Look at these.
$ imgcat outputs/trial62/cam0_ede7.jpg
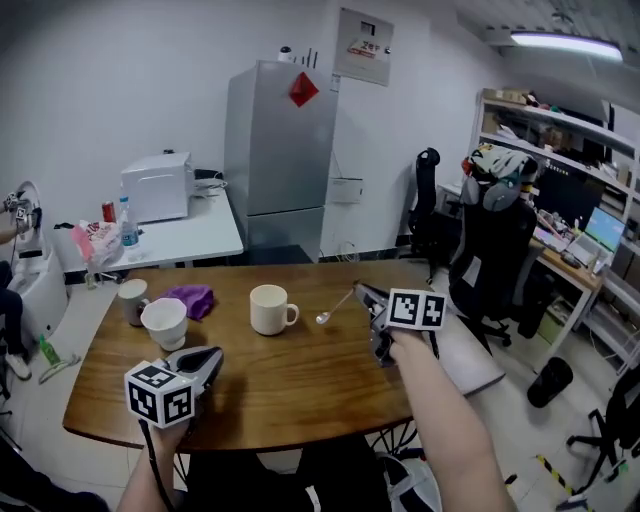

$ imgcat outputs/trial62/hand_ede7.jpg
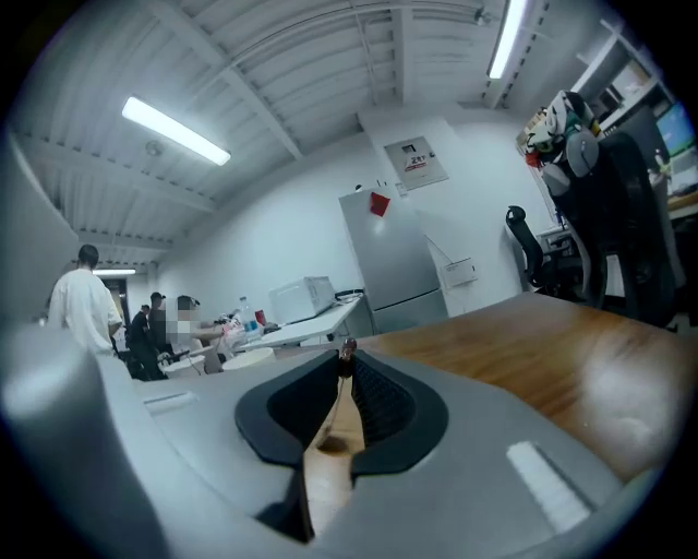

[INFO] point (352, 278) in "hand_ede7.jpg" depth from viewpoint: 168 centimetres
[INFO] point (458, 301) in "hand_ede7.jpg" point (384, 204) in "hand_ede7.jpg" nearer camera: point (384, 204) in "hand_ede7.jpg"
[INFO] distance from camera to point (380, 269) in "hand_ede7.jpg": 106 centimetres
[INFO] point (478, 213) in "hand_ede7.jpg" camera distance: 125 centimetres
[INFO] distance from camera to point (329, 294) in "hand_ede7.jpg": 123 centimetres
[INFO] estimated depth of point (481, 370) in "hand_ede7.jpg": 16 centimetres
